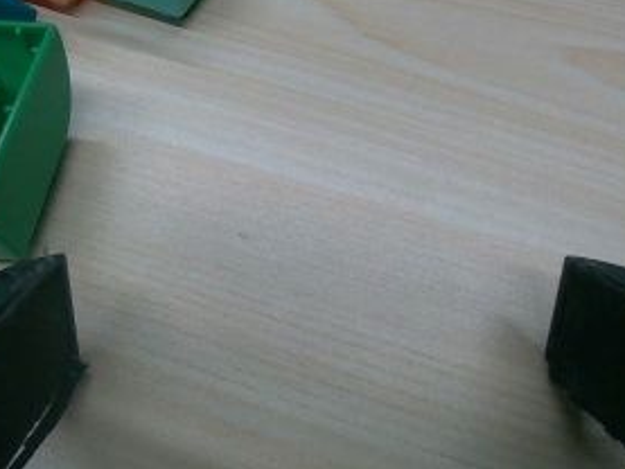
(1) Estimate, in the real 3D scene, the distance from the spot at (274, 89) to the spot at (179, 16). Give it in meters. A rough figure will do.
Solution: approx. 0.04 meters
(2) i need the depth for the spot at (179, 16)
Give it in meters. A rough figure will do.
Solution: approx. 0.14 meters
(3) I'm wondering how far the spot at (258, 233) is from the spot at (177, 233). Give it in meters. A rough figure will do.
Solution: approx. 0.02 meters
(4) How far are the spot at (463, 258) and the spot at (569, 436) from each other? Give it in meters. A rough figure will do.
Solution: approx. 0.04 meters
(5) 0.077 meters — is the spot at (463, 258) closer than that to the camera? (yes/no)
Solution: no
(6) Figure out the depth difference between the spot at (556, 190) and the closer spot at (569, 436)
Give it in meters. A rough figure will do.
Solution: approx. 0.03 meters
(7) What's the distance from my viewpoint to the spot at (274, 89)? Give it in meters. A rough figure will do.
Solution: approx. 0.13 meters
